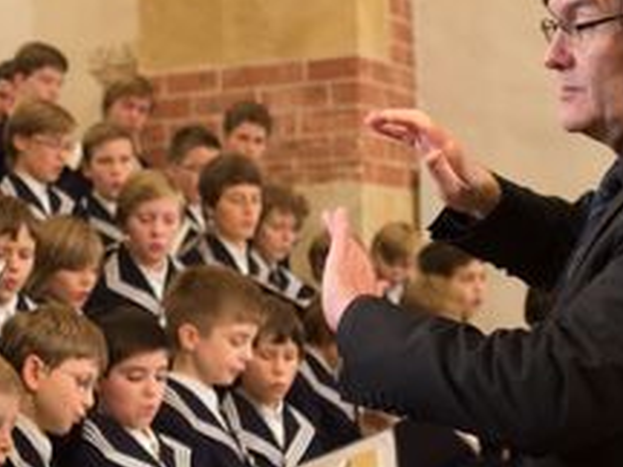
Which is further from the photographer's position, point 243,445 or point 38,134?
point 38,134

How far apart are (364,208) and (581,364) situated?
5.24 m

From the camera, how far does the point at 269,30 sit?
7.38 metres

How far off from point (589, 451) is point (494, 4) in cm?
574

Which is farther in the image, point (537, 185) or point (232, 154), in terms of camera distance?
point (537, 185)

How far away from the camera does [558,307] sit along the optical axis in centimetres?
212

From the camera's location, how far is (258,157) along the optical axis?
23.5 ft

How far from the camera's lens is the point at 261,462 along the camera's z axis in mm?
4639

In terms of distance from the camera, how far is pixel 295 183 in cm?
730

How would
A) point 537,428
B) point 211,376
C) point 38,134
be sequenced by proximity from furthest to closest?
1. point 38,134
2. point 211,376
3. point 537,428

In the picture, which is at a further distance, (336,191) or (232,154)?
(336,191)

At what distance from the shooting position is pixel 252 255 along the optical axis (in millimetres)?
6152

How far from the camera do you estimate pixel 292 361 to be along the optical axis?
189 inches

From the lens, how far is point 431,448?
5.06 metres

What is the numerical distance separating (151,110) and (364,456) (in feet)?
11.9

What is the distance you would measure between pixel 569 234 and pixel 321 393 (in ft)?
8.81

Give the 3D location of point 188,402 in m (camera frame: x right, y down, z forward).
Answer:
(-0.31, 0.43, 4.37)

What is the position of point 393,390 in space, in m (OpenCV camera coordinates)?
(0.10, 0.19, 2.10)

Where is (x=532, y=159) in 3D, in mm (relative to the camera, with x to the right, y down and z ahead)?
(938, -315, 7532)

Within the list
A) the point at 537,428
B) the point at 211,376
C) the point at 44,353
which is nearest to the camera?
the point at 537,428

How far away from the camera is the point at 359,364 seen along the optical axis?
2.13m

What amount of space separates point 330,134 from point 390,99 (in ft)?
1.29

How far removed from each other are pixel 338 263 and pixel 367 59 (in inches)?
201
